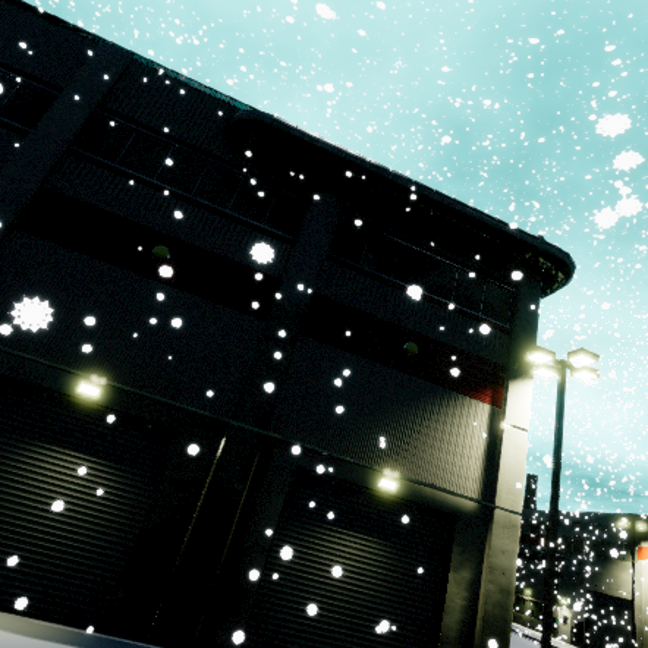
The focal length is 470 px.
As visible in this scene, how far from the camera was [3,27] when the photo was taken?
14.8 meters

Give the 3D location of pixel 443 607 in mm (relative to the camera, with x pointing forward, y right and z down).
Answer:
(12598, 3256, 7541)

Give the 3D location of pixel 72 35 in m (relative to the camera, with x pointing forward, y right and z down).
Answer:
(15.29, -7.91, -9.20)

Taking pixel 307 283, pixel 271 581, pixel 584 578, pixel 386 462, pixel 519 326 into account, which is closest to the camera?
pixel 271 581

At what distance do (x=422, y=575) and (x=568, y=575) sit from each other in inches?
1579

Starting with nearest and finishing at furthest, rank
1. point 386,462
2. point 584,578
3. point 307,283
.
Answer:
point 386,462 → point 307,283 → point 584,578

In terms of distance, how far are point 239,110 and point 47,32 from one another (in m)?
6.39

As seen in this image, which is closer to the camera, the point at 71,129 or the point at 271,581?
the point at 271,581

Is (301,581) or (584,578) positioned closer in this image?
(301,581)

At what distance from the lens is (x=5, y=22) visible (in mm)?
14819

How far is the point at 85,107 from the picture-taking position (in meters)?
14.4

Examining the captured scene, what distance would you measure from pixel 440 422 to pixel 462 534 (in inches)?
123

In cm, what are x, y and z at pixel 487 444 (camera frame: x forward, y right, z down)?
(1444, 518, 376)

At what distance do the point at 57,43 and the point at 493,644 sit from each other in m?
18.8

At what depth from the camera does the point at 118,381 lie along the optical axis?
1238cm

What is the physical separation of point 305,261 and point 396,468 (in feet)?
22.0

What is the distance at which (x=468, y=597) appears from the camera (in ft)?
42.1

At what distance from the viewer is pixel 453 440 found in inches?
559

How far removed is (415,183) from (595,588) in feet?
139

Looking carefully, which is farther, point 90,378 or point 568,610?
point 568,610

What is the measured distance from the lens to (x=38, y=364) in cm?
1207

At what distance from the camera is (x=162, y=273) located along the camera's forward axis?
5.69 m

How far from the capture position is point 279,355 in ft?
28.2
